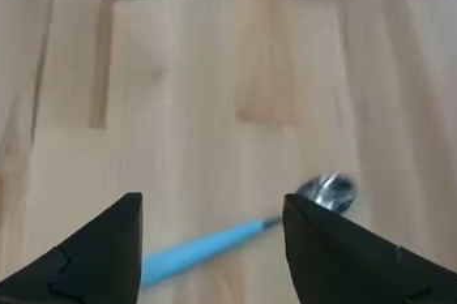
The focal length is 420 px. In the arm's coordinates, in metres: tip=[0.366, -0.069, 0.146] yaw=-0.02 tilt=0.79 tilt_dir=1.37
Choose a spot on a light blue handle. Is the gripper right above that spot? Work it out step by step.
Light blue handle: pixel (176, 258)
Where the gripper would land: (148, 275)
Offset right in the picture: about 0.016 m
Offset up in the picture: about 0.009 m
Picture right, in the arm's axes = (cos(yaw), sin(yaw)) = (cos(-0.02), sin(-0.02)) = (1.000, -0.020)
Picture up, in the arm's axes = (-sin(yaw), cos(yaw)) = (0.020, 1.000)
Move = offset right * picture right + offset up * picture up = 0.016 * (1.000, -0.020) + 0.009 * (0.020, 1.000) = (0.016, 0.009) m
Goal = tip + move = (0.366, -0.069) + (0.016, 0.009) = (0.382, -0.060) m
Length of the move = sqrt(0.016^2 + 0.009^2) = 0.018 m
Lined up (within 0.02 m)? 0.018 < 0.02, so yes
